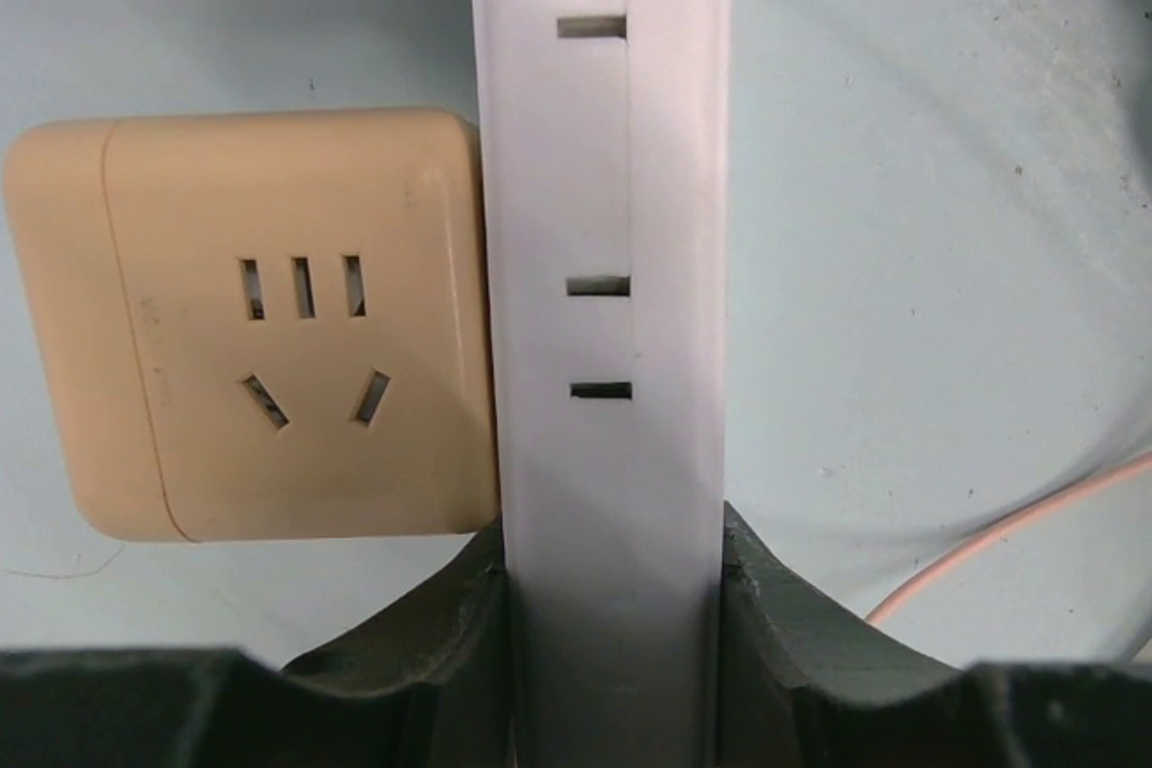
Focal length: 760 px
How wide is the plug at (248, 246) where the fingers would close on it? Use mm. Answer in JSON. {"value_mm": 56}
